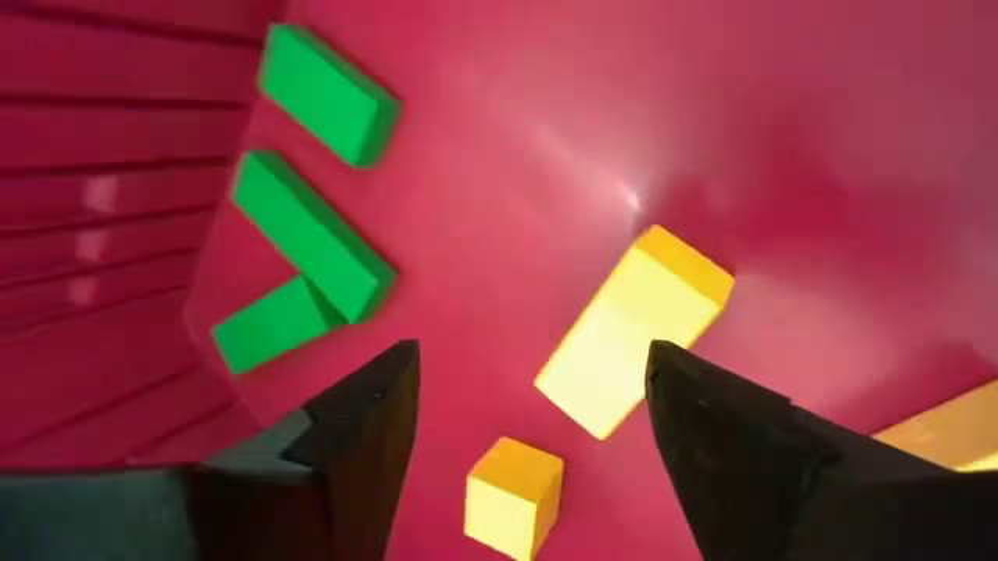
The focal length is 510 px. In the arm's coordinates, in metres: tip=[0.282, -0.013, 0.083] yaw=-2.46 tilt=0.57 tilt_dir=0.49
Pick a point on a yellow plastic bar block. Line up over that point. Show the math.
Yellow plastic bar block: pixel (660, 298)
Spot straight below the gripper: (622, 302)
Error right in the picture ~ 0.011 m
Error up in the picture ~ 0.003 m
Picture right, in the arm's axes = (cos(yaw), sin(yaw)) = (cos(-2.46), sin(-2.46)) = (-0.777, -0.630)
Picture up, in the arm's axes = (-sin(yaw), cos(yaw)) = (0.630, -0.777)
Move = error right * picture right + error up * picture up = 0.011 * (-0.777, -0.630) + 0.003 * (0.630, -0.777) = (-0.007, -0.009) m
Target = tip + move = (0.282, -0.013) + (-0.007, -0.009) = (0.275, -0.022) m
Length of the move = sqrt((-0.007)**2 + (-0.009)**2) = 0.011 m
Lined up before the move (within 0.02 m)? 0.011 < 0.02, so yes
